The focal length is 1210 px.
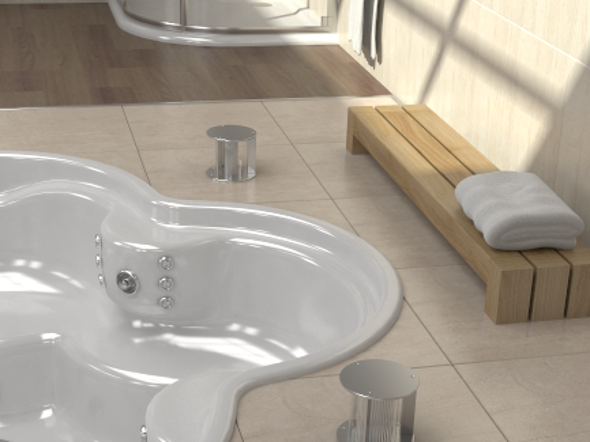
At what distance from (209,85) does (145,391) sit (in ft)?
5.24

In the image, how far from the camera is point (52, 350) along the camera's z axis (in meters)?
3.50

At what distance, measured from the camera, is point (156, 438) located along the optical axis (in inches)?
94.2

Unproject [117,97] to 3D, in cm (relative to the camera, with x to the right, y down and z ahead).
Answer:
(-64, -45, 437)

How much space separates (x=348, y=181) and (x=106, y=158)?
0.75 m

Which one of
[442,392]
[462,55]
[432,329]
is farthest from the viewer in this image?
[462,55]

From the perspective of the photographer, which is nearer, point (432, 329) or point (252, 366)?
point (432, 329)

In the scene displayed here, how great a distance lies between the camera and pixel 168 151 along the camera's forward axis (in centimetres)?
383

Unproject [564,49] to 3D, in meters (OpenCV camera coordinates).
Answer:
(0.70, -0.44, 3.12)

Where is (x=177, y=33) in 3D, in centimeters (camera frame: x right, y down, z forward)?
(-50, -79, 513)

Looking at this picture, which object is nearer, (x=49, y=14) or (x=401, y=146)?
(x=401, y=146)

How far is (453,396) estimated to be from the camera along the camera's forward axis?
2.46 meters

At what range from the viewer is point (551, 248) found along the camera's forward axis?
2.85 metres

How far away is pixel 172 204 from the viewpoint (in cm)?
336

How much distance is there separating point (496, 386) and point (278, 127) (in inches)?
70.5

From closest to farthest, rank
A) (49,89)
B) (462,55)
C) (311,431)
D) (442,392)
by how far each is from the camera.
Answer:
1. (311,431)
2. (442,392)
3. (462,55)
4. (49,89)

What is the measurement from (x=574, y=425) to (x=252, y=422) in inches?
25.0

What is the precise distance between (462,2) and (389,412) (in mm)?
1904

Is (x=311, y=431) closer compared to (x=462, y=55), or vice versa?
(x=311, y=431)

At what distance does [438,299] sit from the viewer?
9.47 ft

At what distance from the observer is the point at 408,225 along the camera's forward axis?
3.32 m

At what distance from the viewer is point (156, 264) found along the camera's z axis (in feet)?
10.7

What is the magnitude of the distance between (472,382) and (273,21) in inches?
115
